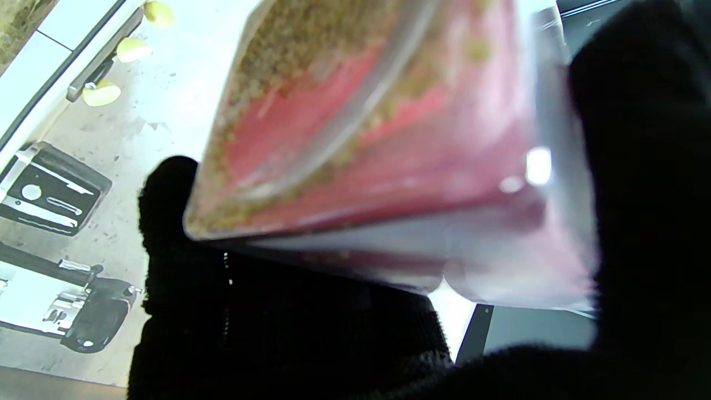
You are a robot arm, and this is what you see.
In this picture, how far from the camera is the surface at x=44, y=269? Roughly 41.3 centimeters.
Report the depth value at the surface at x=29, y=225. Estimated at 40.4 centimeters.
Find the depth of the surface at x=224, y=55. 53.4 centimeters.
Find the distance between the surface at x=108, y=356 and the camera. Maybe 45.8 centimeters.
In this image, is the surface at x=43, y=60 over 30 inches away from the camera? No.
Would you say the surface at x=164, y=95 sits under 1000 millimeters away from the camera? Yes.
